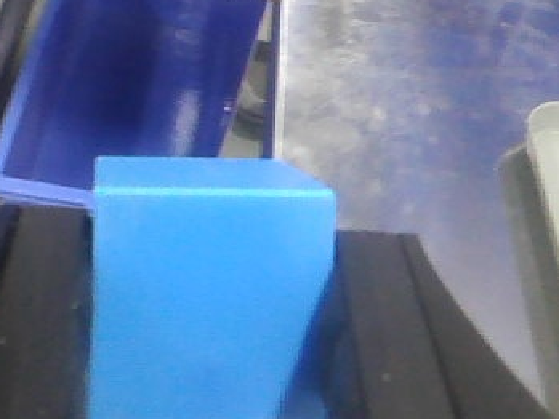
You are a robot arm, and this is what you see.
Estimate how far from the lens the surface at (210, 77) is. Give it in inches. Approx. 44.7 inches.
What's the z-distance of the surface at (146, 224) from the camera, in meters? Approx. 0.105 meters.
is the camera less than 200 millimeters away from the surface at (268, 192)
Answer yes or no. Yes.
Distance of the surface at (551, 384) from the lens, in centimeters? Approx. 38.4 centimeters.
